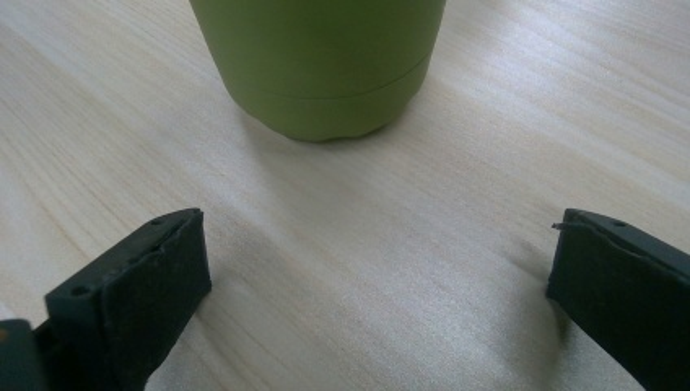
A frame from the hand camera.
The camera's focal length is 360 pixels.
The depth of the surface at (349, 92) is 0.092 m.
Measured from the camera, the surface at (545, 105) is 0.126 m away.
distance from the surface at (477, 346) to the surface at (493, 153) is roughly 0.060 m
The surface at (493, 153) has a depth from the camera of 0.117 m.
